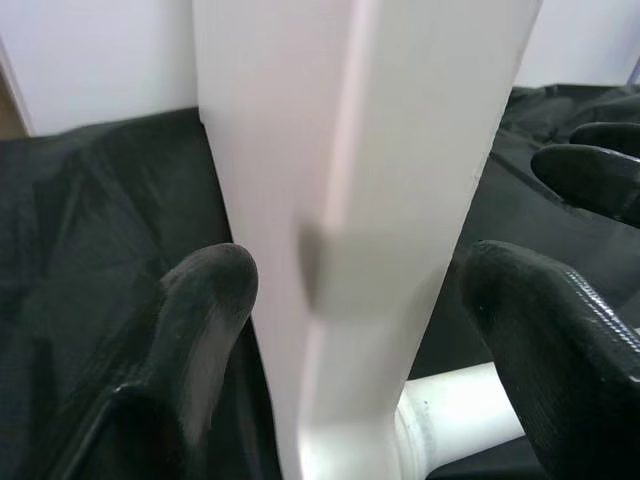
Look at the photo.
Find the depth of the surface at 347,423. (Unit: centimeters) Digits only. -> 15.2
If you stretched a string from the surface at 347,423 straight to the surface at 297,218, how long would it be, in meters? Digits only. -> 0.083
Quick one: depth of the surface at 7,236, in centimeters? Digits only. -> 29.5
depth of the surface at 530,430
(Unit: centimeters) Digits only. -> 7.3
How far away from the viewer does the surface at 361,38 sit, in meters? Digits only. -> 0.074
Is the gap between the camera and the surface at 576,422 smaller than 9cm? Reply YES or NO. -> YES
